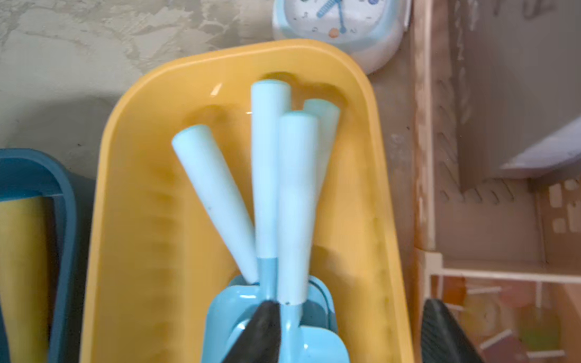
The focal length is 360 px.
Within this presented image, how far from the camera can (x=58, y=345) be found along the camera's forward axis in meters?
0.217

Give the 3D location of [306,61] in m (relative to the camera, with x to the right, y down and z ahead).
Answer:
(0.010, -0.072, 0.220)

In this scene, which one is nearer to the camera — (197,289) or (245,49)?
(245,49)

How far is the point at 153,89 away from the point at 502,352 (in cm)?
25.7

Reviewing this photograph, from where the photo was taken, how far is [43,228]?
0.860 feet

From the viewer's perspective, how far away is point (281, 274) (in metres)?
0.218

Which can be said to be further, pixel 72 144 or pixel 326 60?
pixel 72 144

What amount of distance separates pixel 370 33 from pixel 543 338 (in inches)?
8.00

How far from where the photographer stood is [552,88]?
9.8 centimetres

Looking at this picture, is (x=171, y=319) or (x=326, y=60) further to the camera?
(x=171, y=319)

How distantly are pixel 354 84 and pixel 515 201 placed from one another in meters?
0.130

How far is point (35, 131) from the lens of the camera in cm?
33.5

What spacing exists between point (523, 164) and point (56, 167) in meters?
0.259

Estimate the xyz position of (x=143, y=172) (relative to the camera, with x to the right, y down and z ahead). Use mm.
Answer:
(-91, -8, 246)

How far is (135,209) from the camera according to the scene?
241mm

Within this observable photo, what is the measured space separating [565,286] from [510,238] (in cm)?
4.2

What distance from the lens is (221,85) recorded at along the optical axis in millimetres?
252

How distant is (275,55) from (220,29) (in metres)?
0.109

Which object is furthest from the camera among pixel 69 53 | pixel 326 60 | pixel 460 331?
pixel 69 53

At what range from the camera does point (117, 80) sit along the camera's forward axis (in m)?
0.323

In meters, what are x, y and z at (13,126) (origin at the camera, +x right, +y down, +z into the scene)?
(-0.230, -0.047, 0.342)

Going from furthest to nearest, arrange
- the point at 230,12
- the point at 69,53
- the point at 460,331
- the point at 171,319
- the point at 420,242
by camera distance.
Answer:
1. the point at 69,53
2. the point at 230,12
3. the point at 171,319
4. the point at 420,242
5. the point at 460,331

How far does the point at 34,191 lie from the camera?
0.296 meters
